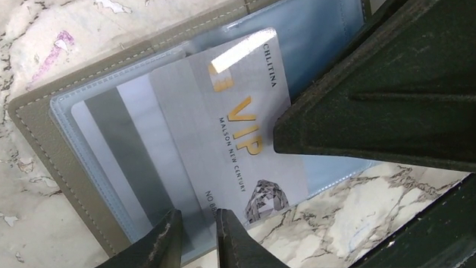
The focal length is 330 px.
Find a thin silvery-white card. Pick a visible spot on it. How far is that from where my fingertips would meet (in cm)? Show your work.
Where the fingertips would meet: at (201, 216), depth ≈ 14.9 cm
Thin silvery-white card: at (223, 102), depth ≈ 14.2 cm
Forward = object depth − fingertip depth = 14.2 − 14.9 = -0.7 cm
Right of the fingertips ≈ 1.0 cm
Down from the fingertips ≈ -5.0 cm
Straight-line distance = √(forward² + right² + down²) = √((-0.7)² + 1.0² + (-5.0)²) = 5.1 cm
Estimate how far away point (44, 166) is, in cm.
13.4
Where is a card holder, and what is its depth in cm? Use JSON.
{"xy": [314, 15], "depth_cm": 14.5}
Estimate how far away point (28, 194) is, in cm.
13.6
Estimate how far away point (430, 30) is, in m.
0.103
